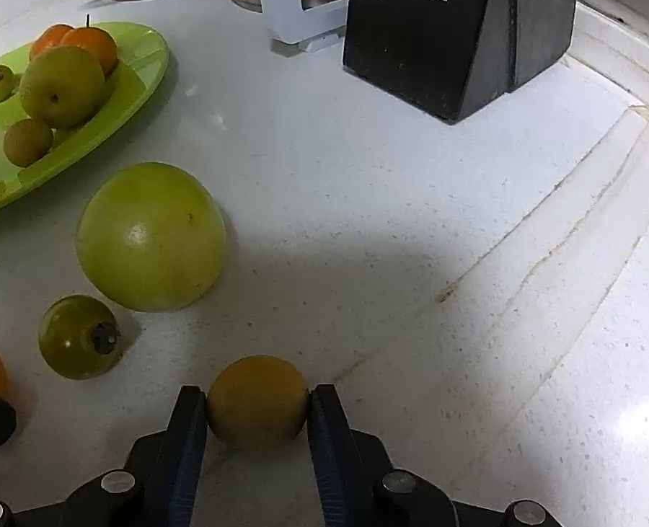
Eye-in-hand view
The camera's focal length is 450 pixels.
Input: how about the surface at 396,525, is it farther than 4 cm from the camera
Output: Yes
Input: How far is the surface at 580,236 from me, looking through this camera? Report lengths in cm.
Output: 17.6 cm
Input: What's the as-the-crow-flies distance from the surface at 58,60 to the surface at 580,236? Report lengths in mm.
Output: 270 mm
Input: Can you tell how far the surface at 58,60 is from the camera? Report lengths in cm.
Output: 18.5 cm
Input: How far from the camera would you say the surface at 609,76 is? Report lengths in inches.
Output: 10.6 in
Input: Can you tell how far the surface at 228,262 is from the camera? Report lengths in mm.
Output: 165 mm
